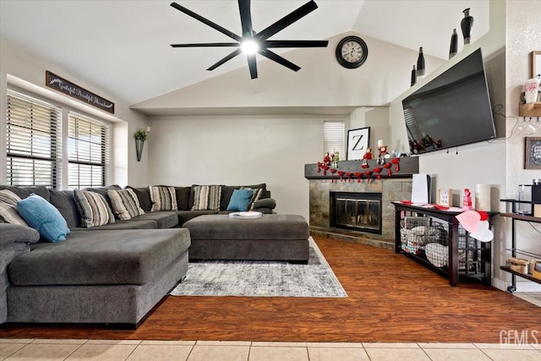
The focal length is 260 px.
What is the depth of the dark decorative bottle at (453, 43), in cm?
296.1
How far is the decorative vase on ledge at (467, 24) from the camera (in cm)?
268.6
